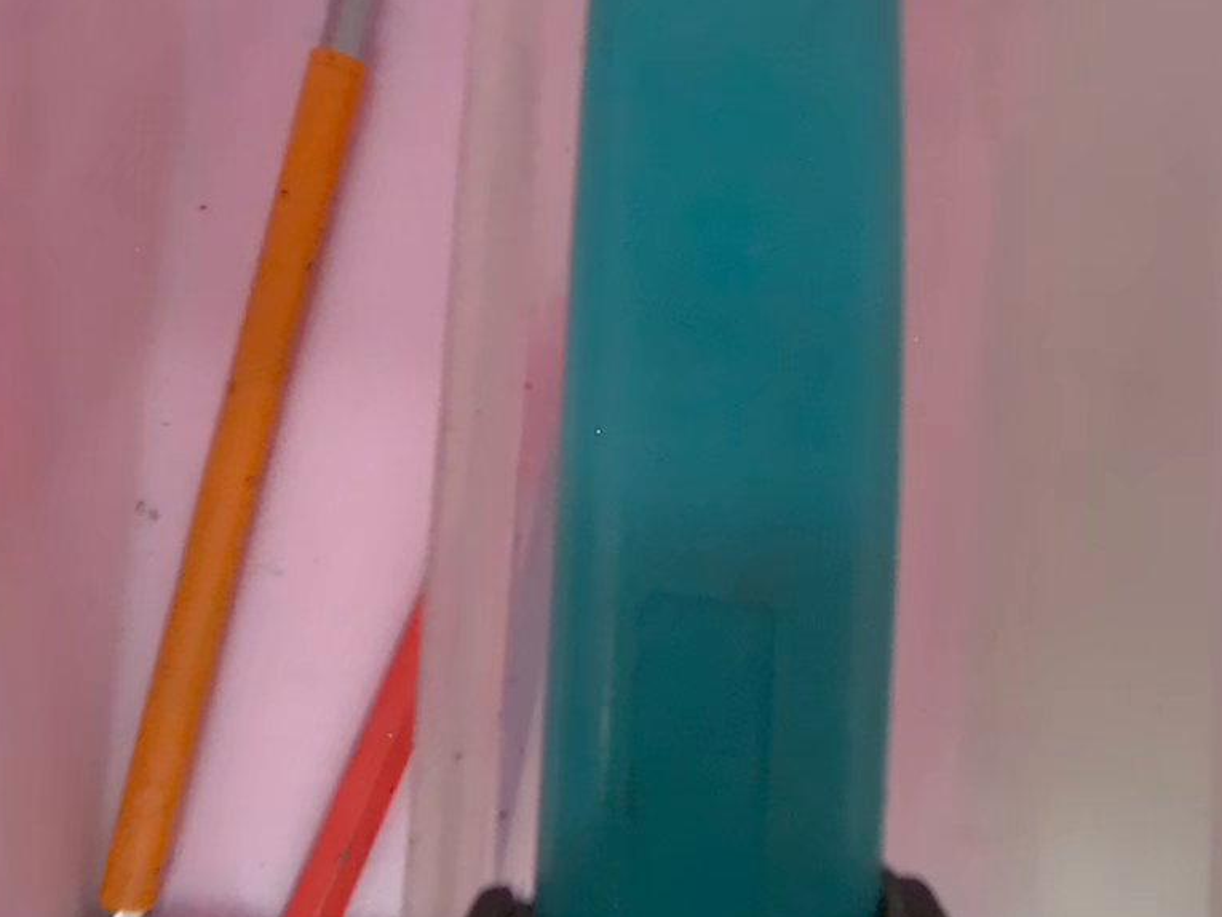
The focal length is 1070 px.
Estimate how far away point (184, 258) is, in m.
0.219
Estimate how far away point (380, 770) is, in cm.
20.7
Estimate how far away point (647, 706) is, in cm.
8.2
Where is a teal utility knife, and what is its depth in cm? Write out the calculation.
Location: (721, 651)
Opposite edges: (557, 532), (896, 539)
Span in pixels = √((896 − 557)² + (539 − 532)²) = 339 px
Real span ≈ 2.7 cm
Distance from the camera = focal length × real span / span in pixels = 1070 × 2.7 / 339 = 8.5 cm
